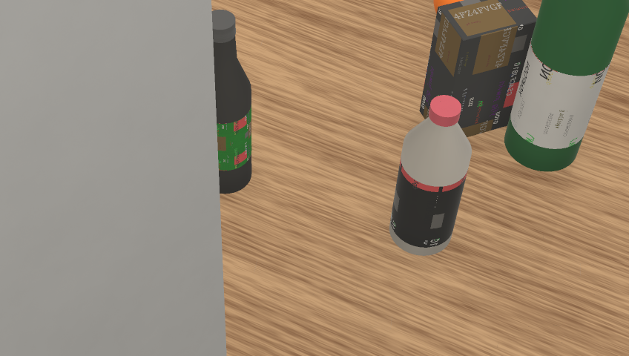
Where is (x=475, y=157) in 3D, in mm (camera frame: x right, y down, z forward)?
(191, -24, 1190)

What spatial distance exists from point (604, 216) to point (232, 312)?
0.436 metres

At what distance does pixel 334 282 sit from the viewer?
1065mm

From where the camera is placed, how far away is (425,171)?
99.2cm

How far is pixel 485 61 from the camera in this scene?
1116 mm

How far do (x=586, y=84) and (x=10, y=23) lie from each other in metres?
0.726

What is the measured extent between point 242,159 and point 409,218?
0.196 m

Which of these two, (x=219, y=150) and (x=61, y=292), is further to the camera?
(x=219, y=150)

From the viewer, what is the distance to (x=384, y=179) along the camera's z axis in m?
1.161

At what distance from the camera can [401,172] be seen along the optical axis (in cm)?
102.6

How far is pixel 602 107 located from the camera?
4.116 feet

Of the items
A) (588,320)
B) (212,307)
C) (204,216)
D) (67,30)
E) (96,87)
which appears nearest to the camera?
(67,30)

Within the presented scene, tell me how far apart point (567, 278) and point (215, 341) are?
0.410 m

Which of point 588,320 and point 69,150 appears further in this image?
point 588,320

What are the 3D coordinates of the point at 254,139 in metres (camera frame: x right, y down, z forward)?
(-0.071, -0.045, 1.193)

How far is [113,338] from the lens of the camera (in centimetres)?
75.3

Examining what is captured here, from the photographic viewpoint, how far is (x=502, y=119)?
3.975ft
